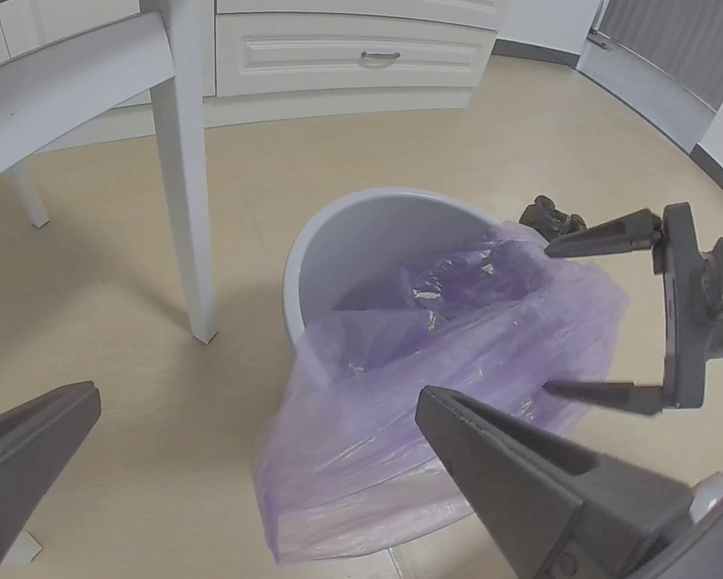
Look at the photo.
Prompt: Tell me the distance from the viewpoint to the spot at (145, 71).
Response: ~5in

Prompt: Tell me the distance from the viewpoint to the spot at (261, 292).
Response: ~19in

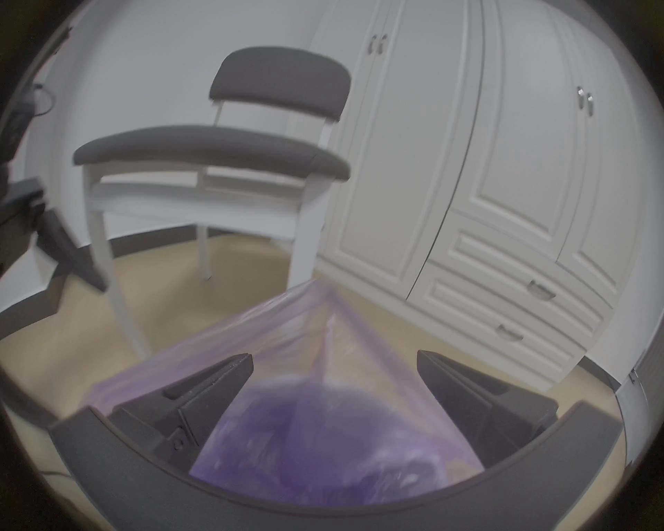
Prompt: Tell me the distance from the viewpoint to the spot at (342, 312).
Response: ~24in

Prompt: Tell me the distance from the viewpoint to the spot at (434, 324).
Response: ~24in

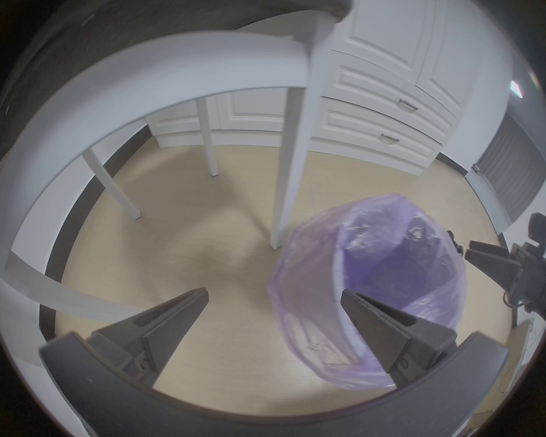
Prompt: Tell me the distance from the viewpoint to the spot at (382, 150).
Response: ~24in

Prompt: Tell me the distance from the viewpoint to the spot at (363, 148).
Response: ~24in

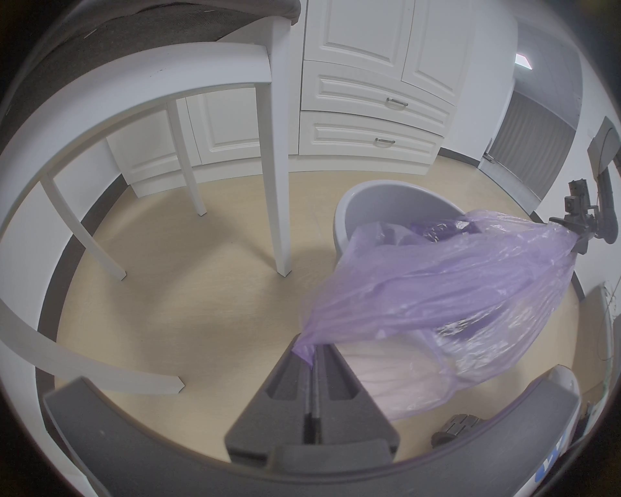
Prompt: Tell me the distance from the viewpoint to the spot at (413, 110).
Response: ~21in

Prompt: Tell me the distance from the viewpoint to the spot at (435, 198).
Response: ~8in

